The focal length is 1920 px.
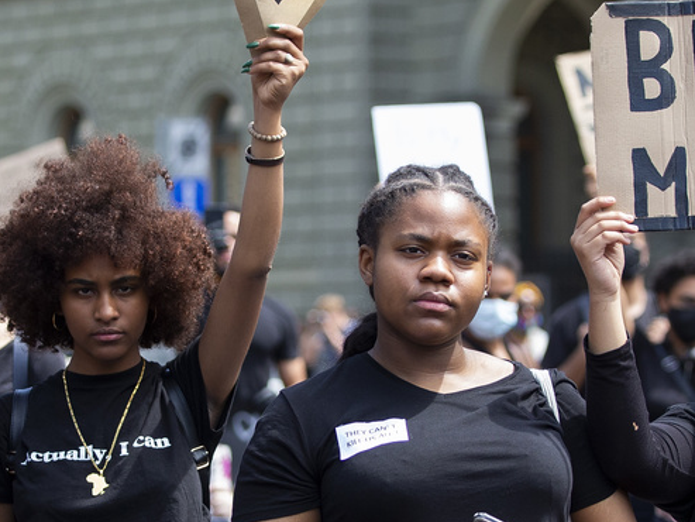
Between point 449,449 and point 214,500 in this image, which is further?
point 214,500

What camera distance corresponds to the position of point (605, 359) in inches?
151

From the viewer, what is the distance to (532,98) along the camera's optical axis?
27.4m

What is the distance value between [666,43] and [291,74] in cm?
93

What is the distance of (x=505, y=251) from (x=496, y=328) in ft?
3.97

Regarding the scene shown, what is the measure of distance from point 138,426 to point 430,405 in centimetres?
69

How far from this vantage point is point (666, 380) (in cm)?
706

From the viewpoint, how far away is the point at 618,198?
4.41 metres

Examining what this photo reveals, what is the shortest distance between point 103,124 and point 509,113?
5.86m

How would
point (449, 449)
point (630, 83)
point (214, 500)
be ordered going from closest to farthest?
1. point (449, 449)
2. point (630, 83)
3. point (214, 500)

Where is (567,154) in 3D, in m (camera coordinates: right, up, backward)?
(3.05, 1.48, -27.28)

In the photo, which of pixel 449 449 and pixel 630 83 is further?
pixel 630 83

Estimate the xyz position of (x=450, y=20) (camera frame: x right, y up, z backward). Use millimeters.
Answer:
(1281, 3025, -24503)

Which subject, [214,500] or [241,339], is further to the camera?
[214,500]

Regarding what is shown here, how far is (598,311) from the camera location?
3862 millimetres

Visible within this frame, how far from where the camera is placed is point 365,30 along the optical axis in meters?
24.3

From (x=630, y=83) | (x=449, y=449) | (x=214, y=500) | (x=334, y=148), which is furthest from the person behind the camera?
(x=334, y=148)

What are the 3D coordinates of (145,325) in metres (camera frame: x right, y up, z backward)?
(-0.47, -0.15, -4.44)

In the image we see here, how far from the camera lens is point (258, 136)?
414 cm

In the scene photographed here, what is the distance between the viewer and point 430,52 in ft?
80.8

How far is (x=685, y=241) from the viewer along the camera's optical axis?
24.5 m

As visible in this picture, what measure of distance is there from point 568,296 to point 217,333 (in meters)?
20.6

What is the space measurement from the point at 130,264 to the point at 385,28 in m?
20.5
